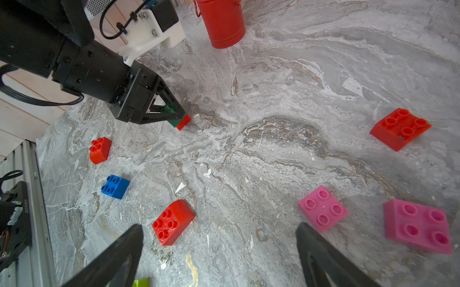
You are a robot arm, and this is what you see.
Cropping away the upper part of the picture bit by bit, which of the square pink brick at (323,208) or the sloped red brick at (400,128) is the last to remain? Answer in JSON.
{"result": "the square pink brick"}

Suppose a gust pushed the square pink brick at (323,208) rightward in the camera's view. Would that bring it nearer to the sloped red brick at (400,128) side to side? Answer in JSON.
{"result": "yes"}

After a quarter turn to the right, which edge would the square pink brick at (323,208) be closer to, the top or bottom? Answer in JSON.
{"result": "bottom"}

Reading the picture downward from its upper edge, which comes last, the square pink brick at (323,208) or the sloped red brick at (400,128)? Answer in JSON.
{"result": "the square pink brick"}

